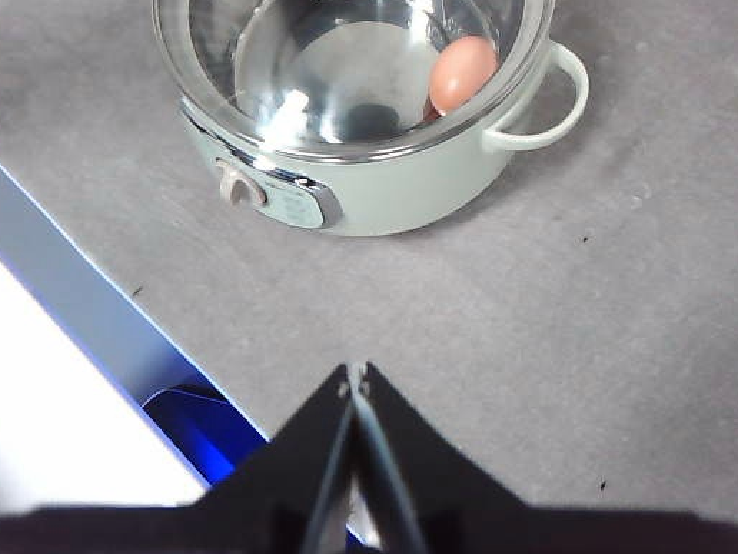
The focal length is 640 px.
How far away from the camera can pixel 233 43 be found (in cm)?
47.2

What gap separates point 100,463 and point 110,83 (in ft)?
1.005

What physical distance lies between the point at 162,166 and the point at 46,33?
0.580 ft

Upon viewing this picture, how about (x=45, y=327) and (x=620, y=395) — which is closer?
(x=620, y=395)

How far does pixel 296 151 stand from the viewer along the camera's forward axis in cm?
35.5

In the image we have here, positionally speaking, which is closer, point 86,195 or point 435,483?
point 435,483

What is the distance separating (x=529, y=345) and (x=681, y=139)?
19.7cm

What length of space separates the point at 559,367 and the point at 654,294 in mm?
85

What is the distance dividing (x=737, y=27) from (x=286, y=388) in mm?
447

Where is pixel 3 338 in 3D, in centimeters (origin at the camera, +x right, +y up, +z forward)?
(-26.5, -4.5, 46.6)

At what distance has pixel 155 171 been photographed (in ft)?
1.671

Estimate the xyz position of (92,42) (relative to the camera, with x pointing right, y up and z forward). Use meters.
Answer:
(-0.239, 0.203, 0.549)

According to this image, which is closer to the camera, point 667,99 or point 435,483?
point 435,483

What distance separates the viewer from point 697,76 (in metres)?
0.500

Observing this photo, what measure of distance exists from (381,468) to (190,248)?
42.0 centimetres

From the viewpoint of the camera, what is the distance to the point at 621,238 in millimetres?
468

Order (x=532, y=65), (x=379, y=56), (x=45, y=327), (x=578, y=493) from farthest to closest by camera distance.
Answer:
(x=379, y=56), (x=45, y=327), (x=578, y=493), (x=532, y=65)

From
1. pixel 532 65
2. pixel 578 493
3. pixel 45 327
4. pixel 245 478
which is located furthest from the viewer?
pixel 45 327

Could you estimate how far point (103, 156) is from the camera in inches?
20.31

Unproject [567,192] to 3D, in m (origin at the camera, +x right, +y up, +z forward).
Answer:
(0.147, 0.063, 0.481)

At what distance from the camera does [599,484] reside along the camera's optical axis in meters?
0.423

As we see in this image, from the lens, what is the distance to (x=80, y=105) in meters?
0.531

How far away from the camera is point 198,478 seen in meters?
0.430
